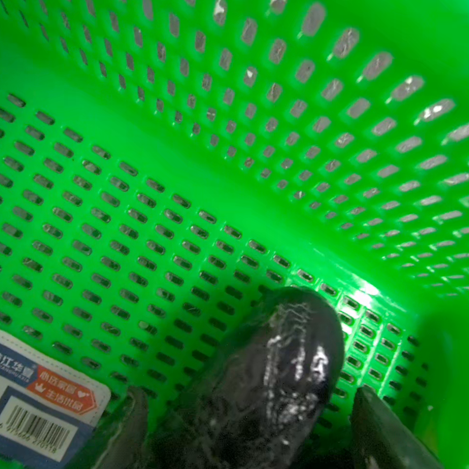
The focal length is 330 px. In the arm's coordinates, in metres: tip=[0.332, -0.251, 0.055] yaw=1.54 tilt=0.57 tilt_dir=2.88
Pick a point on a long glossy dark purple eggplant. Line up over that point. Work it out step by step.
Long glossy dark purple eggplant: pixel (236, 426)
Spot straight below the gripper: (249, 412)
Gap right in the picture ≈ -0.005 m
Gap up in the picture ≈ -0.003 m
Picture right, in the arm's axes = (cos(yaw), sin(yaw)) = (cos(1.54), sin(1.54)) = (0.031, 1.000)
Picture up, in the arm's axes = (-sin(yaw), cos(yaw)) = (-1.000, 0.031)
Move = gap right × picture right + gap up × picture up = -0.005 × (0.031, 1.000) + (-0.003) × (-1.000, 0.031) = (0.003, -0.005) m
Target = tip + move = (0.332, -0.251) + (0.003, -0.005) = (0.335, -0.256) m
Distance to move = √(0.003² + (-0.005)²) = 0.006 m
Lined up before moving (within 0.02 m)? 0.006 < 0.02, so yes
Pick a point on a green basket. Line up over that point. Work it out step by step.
Green basket: pixel (90, 145)
Spot straight below the gripper: (249, 412)
Gap right in the picture ≈ -0.057 m
Gap up in the picture ≈ 0.082 m
Picture right, in the arm's axes = (cos(yaw), sin(yaw)) = (cos(1.54), sin(1.54)) = (0.031, 1.000)
Picture up, in the arm's axes = (-sin(yaw), cos(yaw)) = (-1.000, 0.031)
Move = gap right × picture right + gap up × picture up = -0.057 × (0.031, 1.000) + 0.082 × (-1.000, 0.031) = (-0.084, -0.054) m
Target = tip + move = (0.332, -0.251) + (-0.084, -0.054) = (0.248, -0.305) m
Distance to move = √((-0.084)² + (-0.054)²) = 0.100 m
Lined up before moving (within 0.02 m)? 0.100 ≥ 0.02, so no
